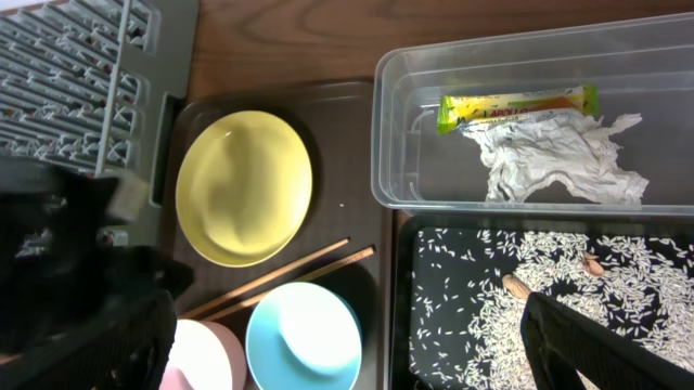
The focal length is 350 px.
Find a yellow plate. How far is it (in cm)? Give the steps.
Position in the image: (244, 183)
Edge pixels: (243, 112), (243, 265)
Size in pixels = 265 - 112 = 153 px
Real size ≈ 18.4 cm
Distance from the camera = focal length * real size / size in pixels = 350 * 18.4 / 153 = 42.1 cm
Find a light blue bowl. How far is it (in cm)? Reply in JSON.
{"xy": [280, 373], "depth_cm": 35.8}
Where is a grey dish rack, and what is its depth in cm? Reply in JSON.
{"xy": [98, 53], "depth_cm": 45.6}
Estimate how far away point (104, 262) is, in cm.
24.7
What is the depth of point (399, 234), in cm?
36.0
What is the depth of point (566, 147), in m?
0.305
